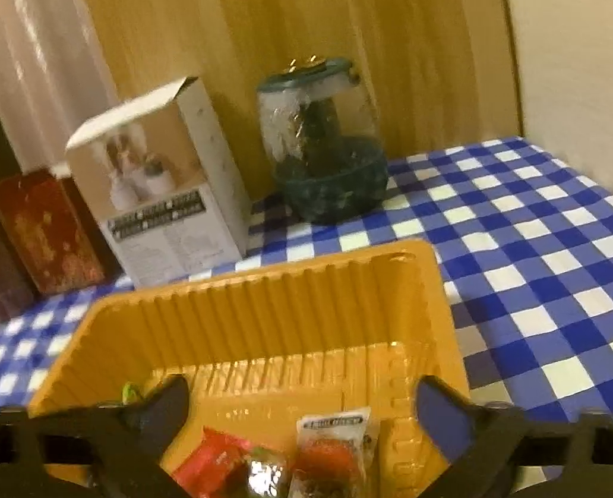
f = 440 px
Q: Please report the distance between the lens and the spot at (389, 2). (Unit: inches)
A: 18.8
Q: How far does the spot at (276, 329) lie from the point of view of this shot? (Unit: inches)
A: 12.6
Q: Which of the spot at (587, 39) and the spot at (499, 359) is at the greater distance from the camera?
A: spot at (587, 39)
